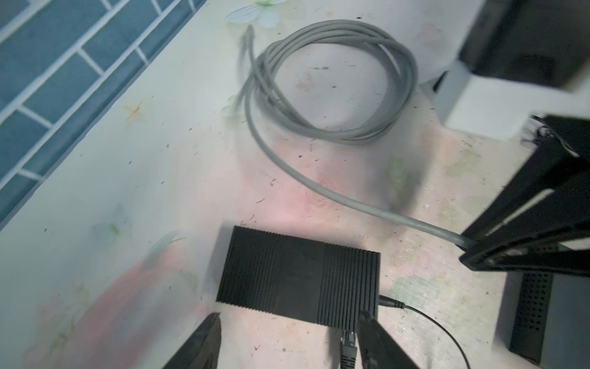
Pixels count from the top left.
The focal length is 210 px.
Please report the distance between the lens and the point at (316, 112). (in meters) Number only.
0.265
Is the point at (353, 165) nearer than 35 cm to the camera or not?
Yes
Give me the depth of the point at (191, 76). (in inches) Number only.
11.4
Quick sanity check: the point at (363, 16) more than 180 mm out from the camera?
Yes
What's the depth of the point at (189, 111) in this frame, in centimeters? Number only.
27.2
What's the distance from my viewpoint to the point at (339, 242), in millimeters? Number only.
218
